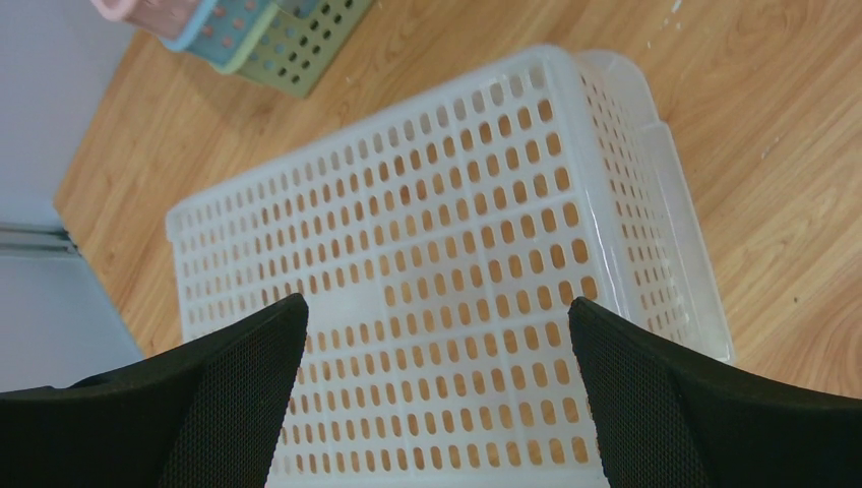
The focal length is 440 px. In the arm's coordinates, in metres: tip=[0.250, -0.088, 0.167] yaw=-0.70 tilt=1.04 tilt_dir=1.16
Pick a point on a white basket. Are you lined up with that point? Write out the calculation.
White basket: pixel (492, 203)
Spot straight below the gripper: (491, 301)
Error right in the picture ~ 0.001 m
Error up in the picture ~ 0.044 m
Picture right, in the arm's axes = (cos(yaw), sin(yaw)) = (cos(-0.70), sin(-0.70)) = (0.765, -0.644)
Picture up, in the arm's axes = (-sin(yaw), cos(yaw)) = (0.644, 0.765)
Move = error right * picture right + error up * picture up = 0.001 * (0.765, -0.644) + 0.044 * (0.644, 0.765) = (0.029, 0.033) m
Goal = tip + move = (0.250, -0.088) + (0.029, 0.033) = (0.279, -0.055) m
Distance to move = sqrt(0.029**2 + 0.033**2) = 0.044 m
Lined up (within 0.02 m)? 0.044 >= 0.02, so no
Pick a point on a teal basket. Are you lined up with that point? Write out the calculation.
Teal basket: pixel (220, 24)
Spot straight below the gripper: (491, 301)
Error right in the picture ~ -0.178 m
Error up in the picture ~ 0.172 m
Picture right, in the arm's axes = (cos(yaw), sin(yaw)) = (cos(-0.70), sin(-0.70)) = (0.765, -0.644)
Picture up, in the arm's axes = (-sin(yaw), cos(yaw)) = (0.644, 0.765)
Move = error right * picture right + error up * picture up = -0.178 * (0.765, -0.644) + 0.172 * (0.644, 0.765) = (-0.025, 0.246) m
Goal = tip + move = (0.250, -0.088) + (-0.025, 0.246) = (0.225, 0.158) m
Distance to move = sqrt((-0.025)**2 + 0.246**2) = 0.247 m
Lined up (within 0.02 m)? 0.247 >= 0.02, so no
